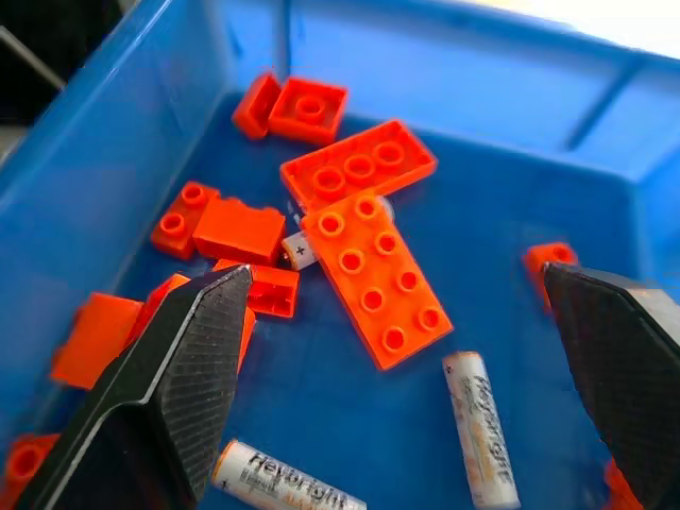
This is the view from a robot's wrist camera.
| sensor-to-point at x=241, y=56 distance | 19.8 cm |
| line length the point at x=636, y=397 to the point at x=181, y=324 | 7.5 cm |
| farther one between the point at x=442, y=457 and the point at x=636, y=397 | the point at x=442, y=457 |
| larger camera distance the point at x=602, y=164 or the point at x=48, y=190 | the point at x=602, y=164 |
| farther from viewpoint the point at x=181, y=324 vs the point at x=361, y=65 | the point at x=361, y=65 |
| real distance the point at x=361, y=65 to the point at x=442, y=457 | 16.2 cm |
